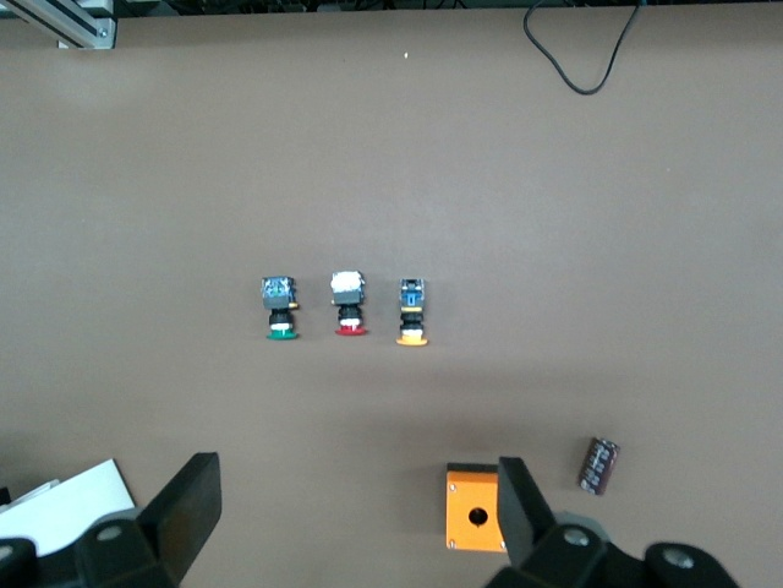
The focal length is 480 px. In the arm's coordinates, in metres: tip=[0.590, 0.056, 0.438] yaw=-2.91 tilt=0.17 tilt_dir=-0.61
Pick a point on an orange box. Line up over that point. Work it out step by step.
Orange box: at (471, 483)
Spot straight below the gripper: (423, 346)
Error right in the image ≈ 0.056 m
Error up in the image ≈ -0.151 m
Image right, in the arm's axes = (cos(yaw), sin(yaw)) = (cos(-2.91), sin(-2.91)) = (-0.973, -0.230)
Image up, in the arm's axes = (-sin(yaw), cos(yaw)) = (0.230, -0.973)
Move = error right × image right + error up × image up = 0.056 × (-0.973, -0.230) + (-0.151) × (0.230, -0.973) = (-0.089, 0.134) m
New position = tip + move = (0.590, 0.056) + (-0.089, 0.134) = (0.501, 0.190) m
Length of the move = √((-0.089)² + 0.134²) = 0.161 m
Lined up before the move (within 0.02 m)? 0.161 ≥ 0.02, so no
